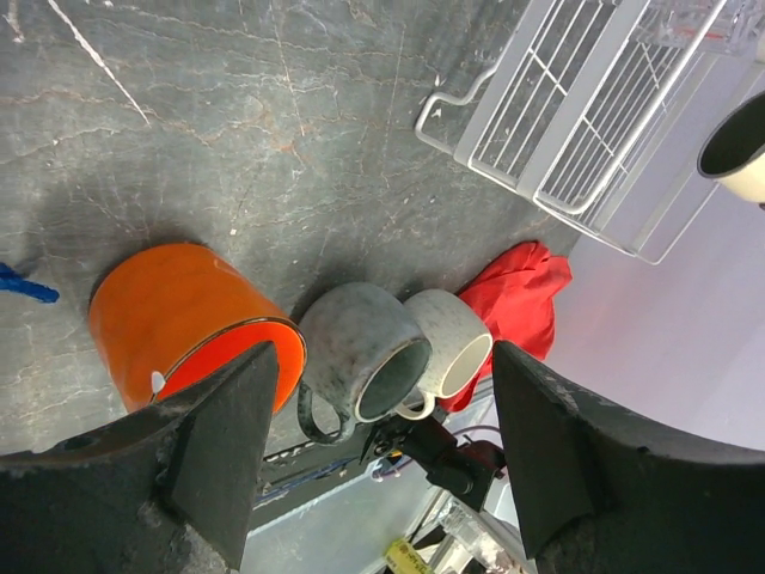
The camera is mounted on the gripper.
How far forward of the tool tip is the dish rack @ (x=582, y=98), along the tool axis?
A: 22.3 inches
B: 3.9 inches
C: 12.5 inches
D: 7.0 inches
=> D
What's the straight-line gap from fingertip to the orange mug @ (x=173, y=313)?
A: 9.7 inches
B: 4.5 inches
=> B
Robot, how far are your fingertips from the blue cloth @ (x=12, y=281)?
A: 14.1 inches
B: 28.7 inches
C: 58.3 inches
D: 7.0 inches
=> D
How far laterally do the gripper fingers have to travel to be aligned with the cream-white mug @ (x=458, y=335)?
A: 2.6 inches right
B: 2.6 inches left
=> A
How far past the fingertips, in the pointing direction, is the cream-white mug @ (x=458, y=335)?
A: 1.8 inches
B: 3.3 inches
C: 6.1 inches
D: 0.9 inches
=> C
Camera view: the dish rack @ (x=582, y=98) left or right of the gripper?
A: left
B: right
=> B
